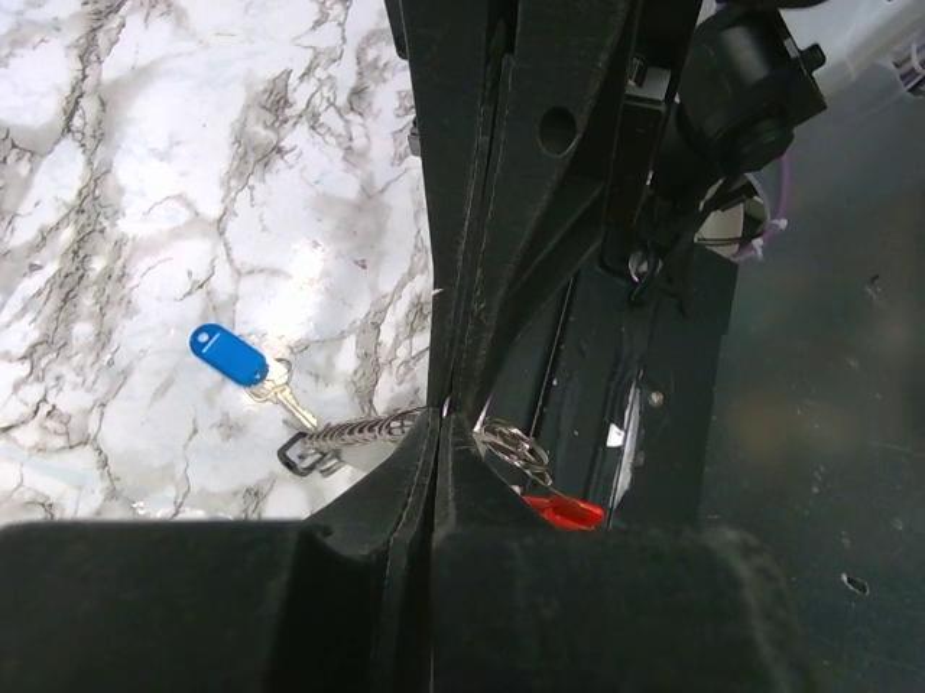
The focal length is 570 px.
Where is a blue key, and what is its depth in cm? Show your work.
Pixel: (223, 350)
Edge pixels: (194, 330), (264, 379)
Span in pixels = sqrt((264 - 194)^2 + (379 - 330)^2) = 85 px
True span ≈ 5.0 cm
Distance = focal length * true span / span in pixels = 570 * 5.0 / 85 = 33.5 cm
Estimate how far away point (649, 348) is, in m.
0.41
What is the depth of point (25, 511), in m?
0.28
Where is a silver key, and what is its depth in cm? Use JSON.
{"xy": [275, 389], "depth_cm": 33.2}
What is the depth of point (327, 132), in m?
0.39
